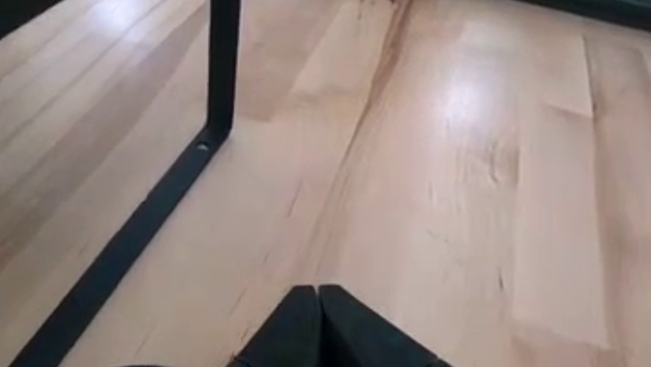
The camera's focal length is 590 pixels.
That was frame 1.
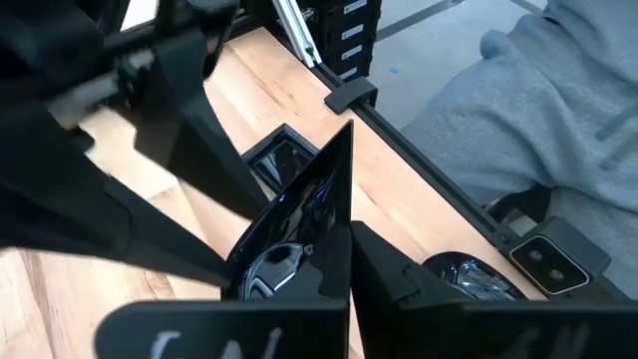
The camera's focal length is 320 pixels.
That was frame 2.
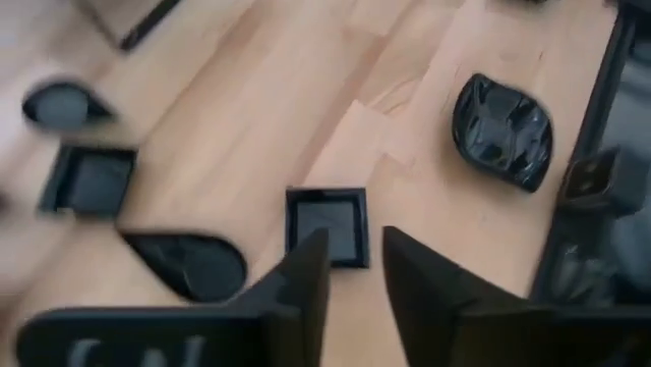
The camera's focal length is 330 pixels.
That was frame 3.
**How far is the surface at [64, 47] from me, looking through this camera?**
0.305 m

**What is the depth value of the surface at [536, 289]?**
0.258 m

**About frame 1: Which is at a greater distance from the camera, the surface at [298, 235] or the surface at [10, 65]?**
the surface at [10, 65]

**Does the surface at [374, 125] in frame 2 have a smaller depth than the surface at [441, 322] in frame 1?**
no

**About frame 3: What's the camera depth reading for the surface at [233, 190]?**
0.270 m

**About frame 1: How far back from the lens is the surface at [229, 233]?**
0.264 m

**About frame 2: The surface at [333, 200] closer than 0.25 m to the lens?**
yes

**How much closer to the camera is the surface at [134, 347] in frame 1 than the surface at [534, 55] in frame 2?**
0.282 m

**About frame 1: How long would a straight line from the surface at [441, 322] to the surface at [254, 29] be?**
0.254 m

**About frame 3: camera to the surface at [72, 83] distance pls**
0.287 m

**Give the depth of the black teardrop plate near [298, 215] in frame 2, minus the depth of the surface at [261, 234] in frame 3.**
-0.134 m

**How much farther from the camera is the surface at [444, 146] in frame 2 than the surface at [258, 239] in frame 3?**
0.267 m

